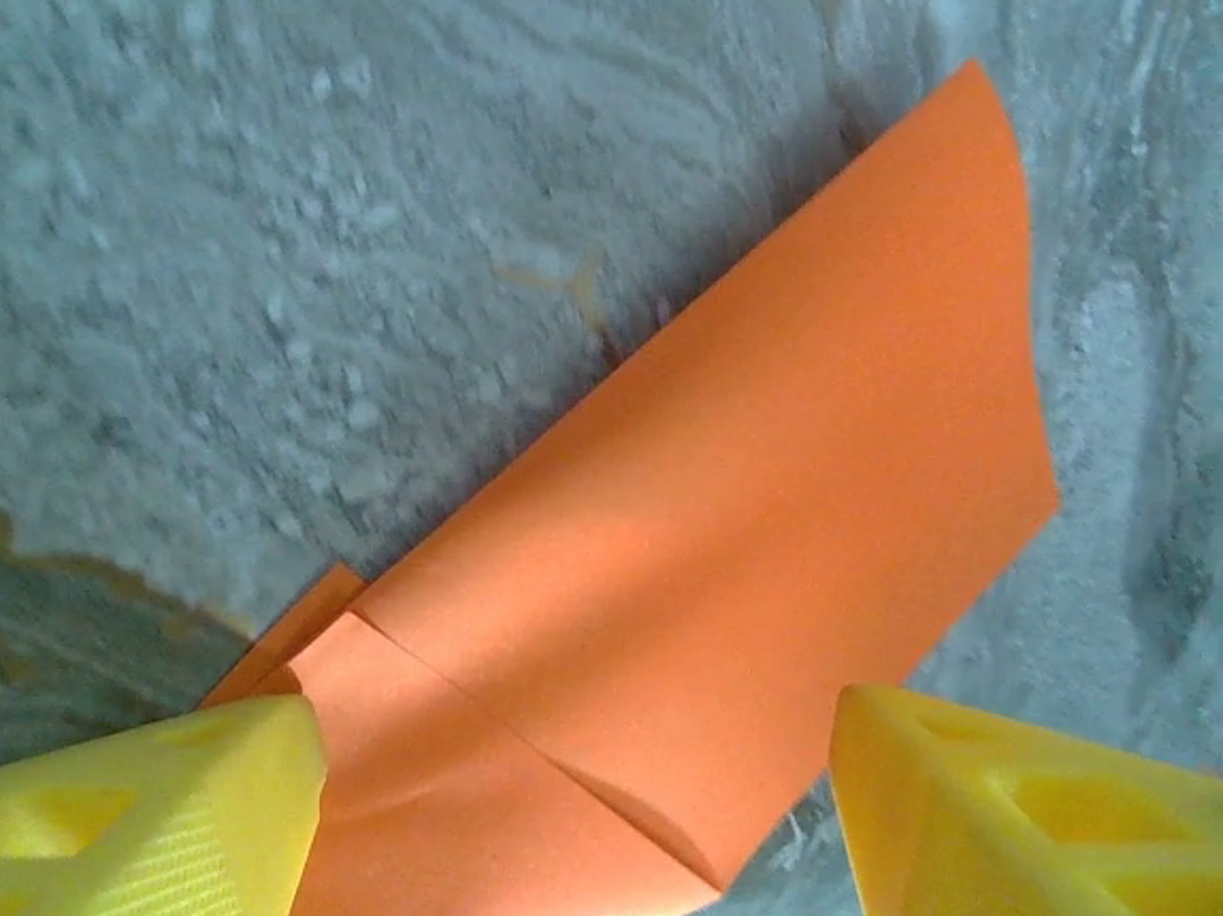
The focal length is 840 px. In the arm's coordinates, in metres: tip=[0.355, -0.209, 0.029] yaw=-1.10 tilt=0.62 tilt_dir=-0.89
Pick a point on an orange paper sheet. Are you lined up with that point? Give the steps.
Orange paper sheet: at (576, 701)
Where the gripper would land if lowered straight down: (504, 678)
Error right in the image ≈ 0.011 m
Error up in the image ≈ -0.008 m
Image right, in the arm's axes = (cos(yaw), sin(yaw)) = (cos(-1.10), sin(-1.10)) = (0.454, -0.891)
Image up, in the arm's axes = (-sin(yaw), cos(yaw)) = (0.891, 0.454)
Move = error right × image right + error up × image up = 0.011 × (0.454, -0.891) + (-0.008) × (0.891, 0.454) = (-0.002, -0.013) m
New position = tip + move = (0.355, -0.209) + (-0.002, -0.013) = (0.353, -0.222) m
Length of the move = √((-0.002)² + (-0.013)²) = 0.013 m
Lined up (within 0.02 m)? 0.013 < 0.02, so yes
